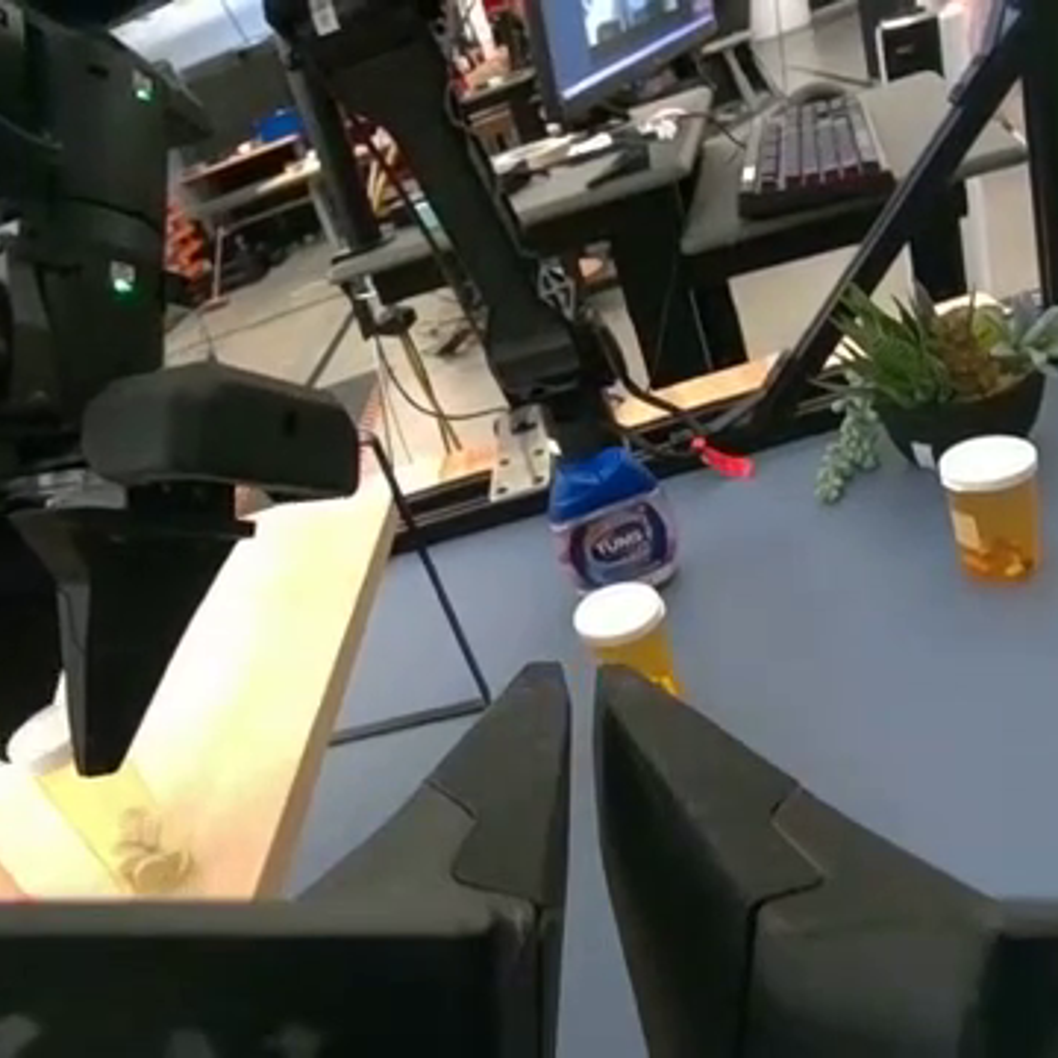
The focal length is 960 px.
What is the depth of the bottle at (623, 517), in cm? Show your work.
Real span ≈ 7.2 cm
Opposite edges: (552, 533), (667, 508)
Span in pixels = √((667 − 552)² + (533 − 508)²) = 118 px
Distance = focal length × real span ÷ span in pixels = 960 × 7.2 ÷ 118 = 58.6 cm
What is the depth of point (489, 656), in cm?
60.0
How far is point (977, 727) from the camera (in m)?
0.420
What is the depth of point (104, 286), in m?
0.264
